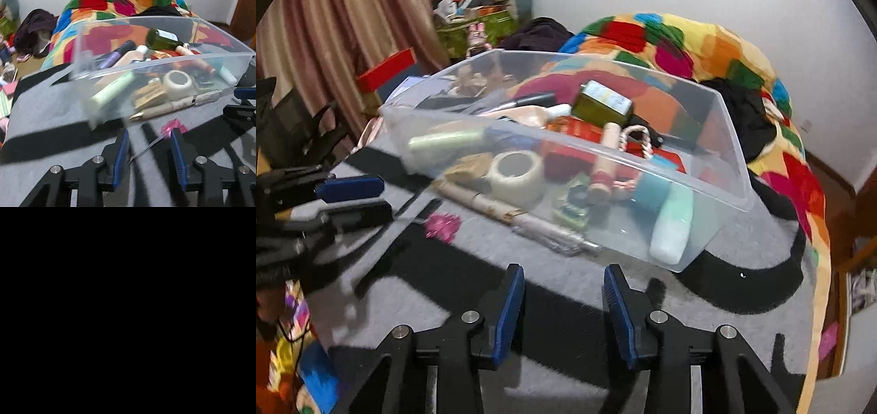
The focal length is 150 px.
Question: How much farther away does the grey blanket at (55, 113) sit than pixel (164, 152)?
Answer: 35 mm

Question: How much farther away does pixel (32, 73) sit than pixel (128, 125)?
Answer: 82 mm

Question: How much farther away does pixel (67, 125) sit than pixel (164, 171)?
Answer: 40 mm

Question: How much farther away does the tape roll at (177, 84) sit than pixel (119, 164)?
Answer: 74 mm

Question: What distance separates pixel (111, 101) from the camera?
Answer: 148 mm

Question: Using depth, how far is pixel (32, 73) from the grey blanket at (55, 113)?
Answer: 147 mm

